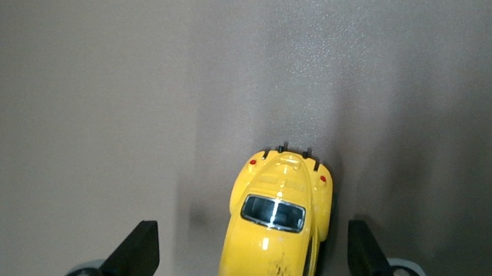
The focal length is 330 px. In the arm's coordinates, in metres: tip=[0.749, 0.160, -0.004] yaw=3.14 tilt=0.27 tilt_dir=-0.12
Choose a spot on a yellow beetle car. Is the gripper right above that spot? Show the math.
Yellow beetle car: pixel (277, 235)
Spot straight below the gripper: (253, 227)
Error right in the image ≈ 0.021 m
Error up in the image ≈ 0.013 m (measured in the arm's xy plane; from this camera angle, the point appears below the landing spot)
Image right, in the arm's axes = (cos(yaw), sin(yaw)) = (cos(3.14), sin(3.14)) = (-1.000, 0.002)
Image up, in the arm's axes = (-sin(yaw), cos(yaw)) = (-0.002, -1.000)
Move = error right × image right + error up × image up = 0.021 × (-1.000, 0.002) + 0.013 × (-0.002, -1.000) = (-0.021, -0.013) m
Goal = tip + move = (0.749, 0.160) + (-0.021, -0.013) = (0.728, 0.147) m
Length of the move = √((-0.021)² + (-0.013)²) = 0.025 m
Lined up (within 0.02 m)? 0.025 ≥ 0.02, so no
